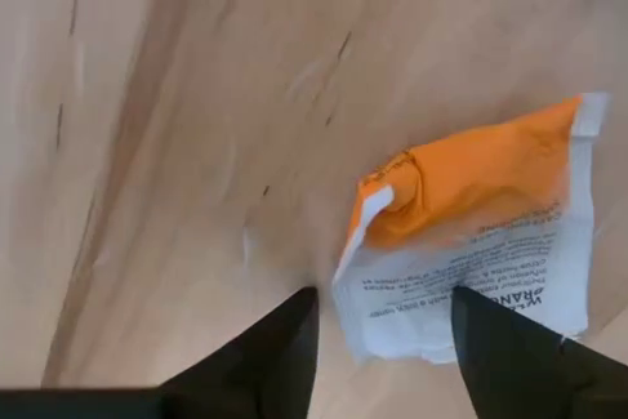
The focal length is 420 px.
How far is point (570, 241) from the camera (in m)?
0.10
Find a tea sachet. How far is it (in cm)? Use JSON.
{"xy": [475, 239], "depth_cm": 9.5}
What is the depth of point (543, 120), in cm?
8.0
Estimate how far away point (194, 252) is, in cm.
9.1
